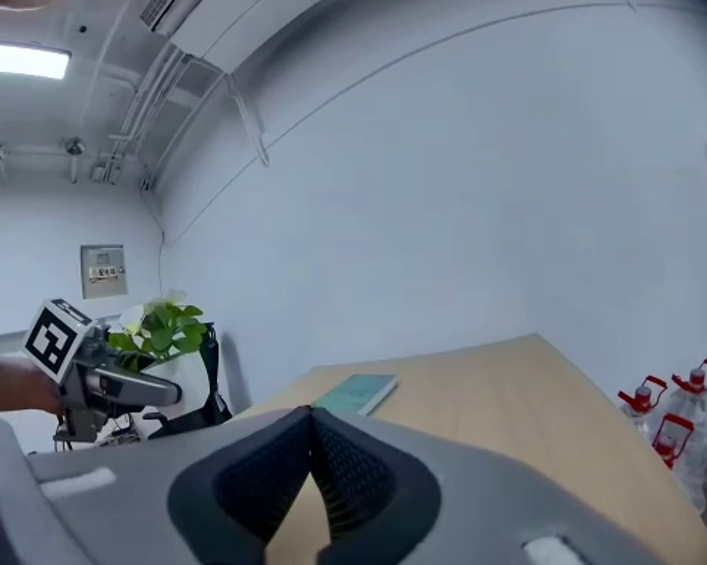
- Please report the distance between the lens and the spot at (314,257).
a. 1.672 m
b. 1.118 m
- b
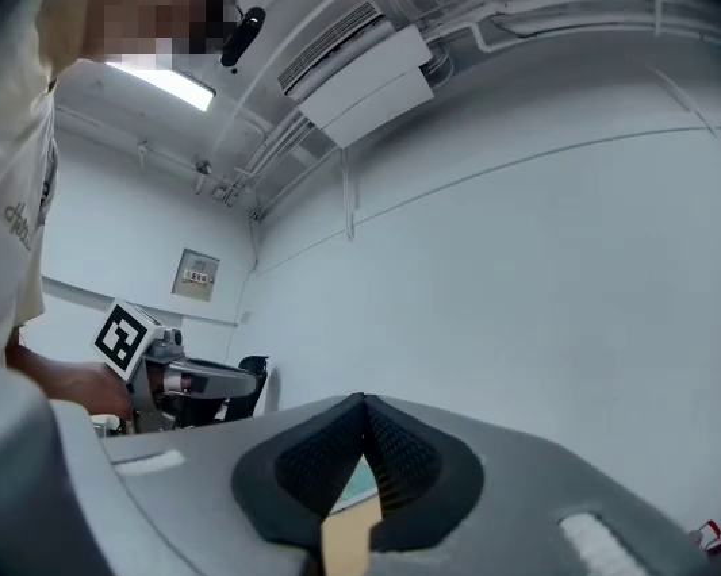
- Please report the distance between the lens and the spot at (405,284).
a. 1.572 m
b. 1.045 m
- b
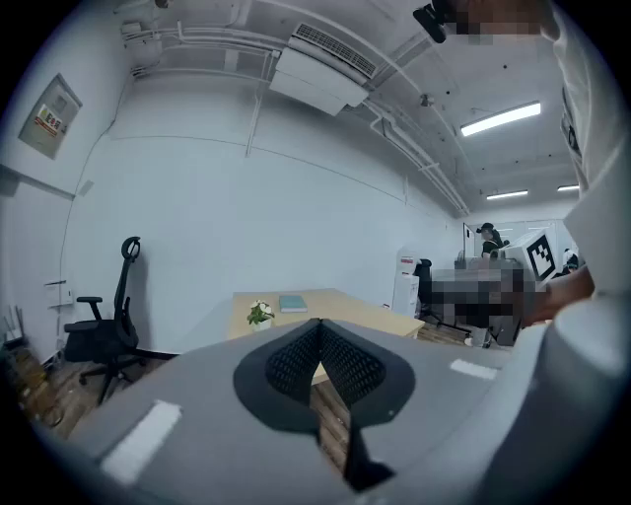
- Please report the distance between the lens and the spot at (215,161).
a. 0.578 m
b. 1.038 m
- b
